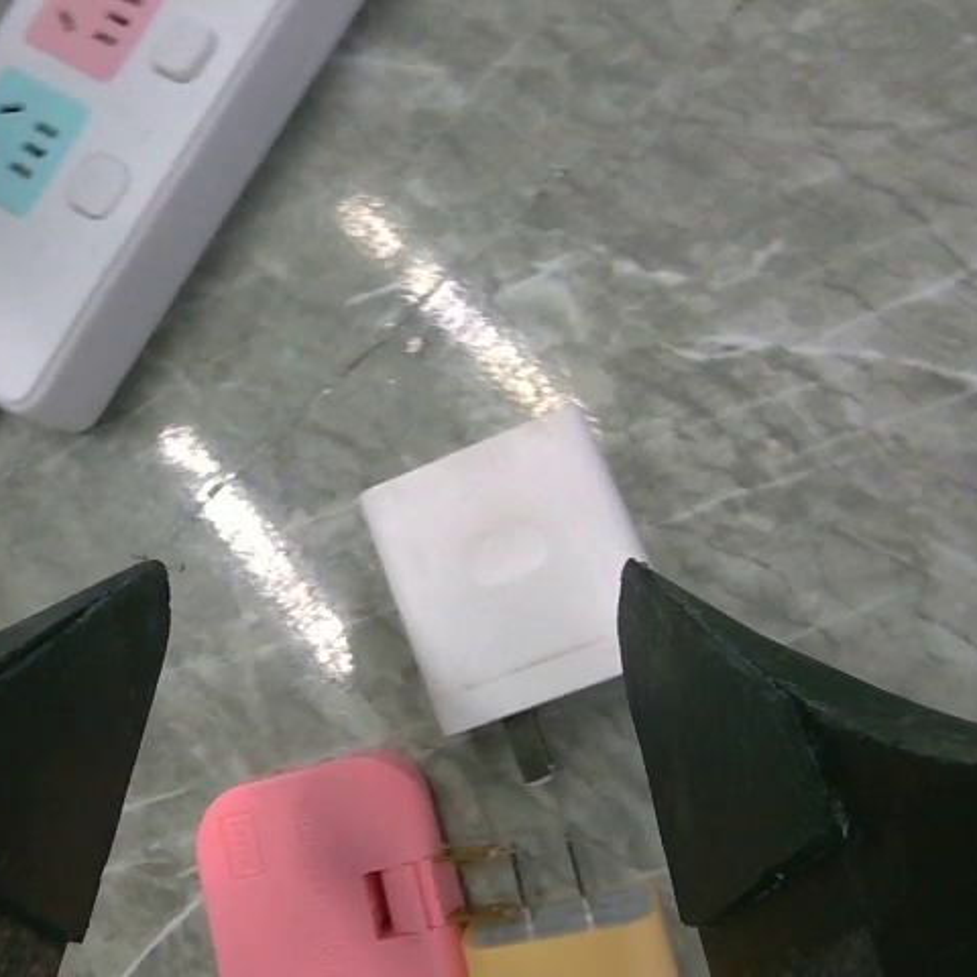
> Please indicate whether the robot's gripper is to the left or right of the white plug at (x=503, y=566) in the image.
Left
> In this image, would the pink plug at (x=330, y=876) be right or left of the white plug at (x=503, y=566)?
Left
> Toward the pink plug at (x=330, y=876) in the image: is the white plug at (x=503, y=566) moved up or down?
Down
